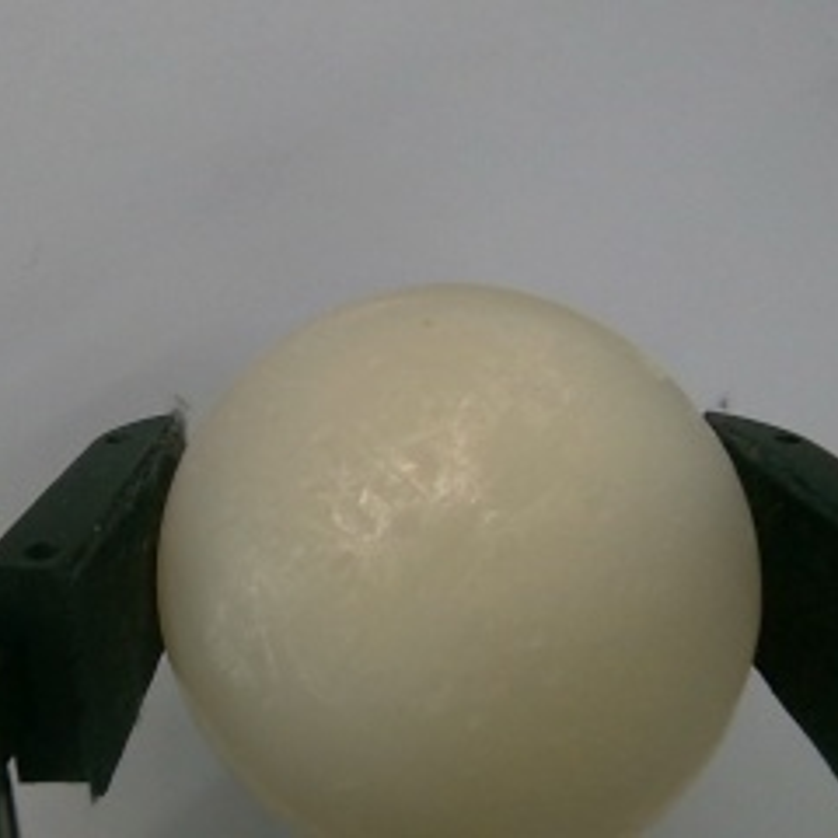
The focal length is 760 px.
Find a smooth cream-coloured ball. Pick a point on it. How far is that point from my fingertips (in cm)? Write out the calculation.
Where the fingertips would meet: at (424, 469), depth ≈ 11.4 cm
Smooth cream-coloured ball: at (459, 577), depth ≈ 6.9 cm
Ahead = object depth - fingertip depth = 6.9 - 11.4 = -4.5 cm
Right of the fingertips ≈ -0.1 cm
Down from the fingertips ≈ 0.7 cm
Total distance = √(ahead² + right² + down²) = √((-4.5)² + (-0.1)² + 0.7²) = 4.6 cm
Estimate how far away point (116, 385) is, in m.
0.16
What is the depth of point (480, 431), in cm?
7.3
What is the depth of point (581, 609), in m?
0.07
